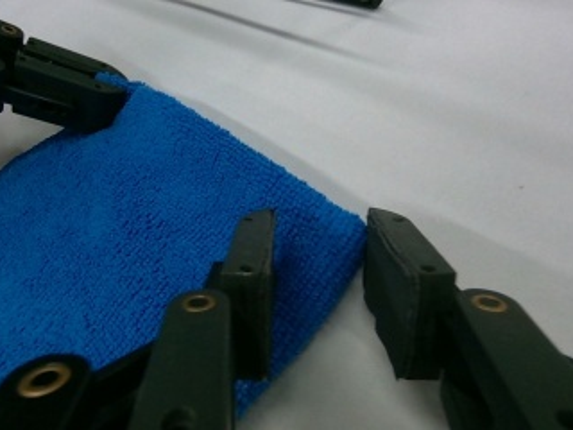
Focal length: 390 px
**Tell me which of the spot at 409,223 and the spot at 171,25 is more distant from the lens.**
The spot at 171,25

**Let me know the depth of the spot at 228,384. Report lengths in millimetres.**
51 mm

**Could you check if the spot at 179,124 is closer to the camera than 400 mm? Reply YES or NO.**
YES

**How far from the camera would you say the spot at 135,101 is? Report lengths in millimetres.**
166 mm

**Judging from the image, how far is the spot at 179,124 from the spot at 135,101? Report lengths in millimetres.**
32 mm

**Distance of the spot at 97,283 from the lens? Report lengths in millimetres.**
117 mm

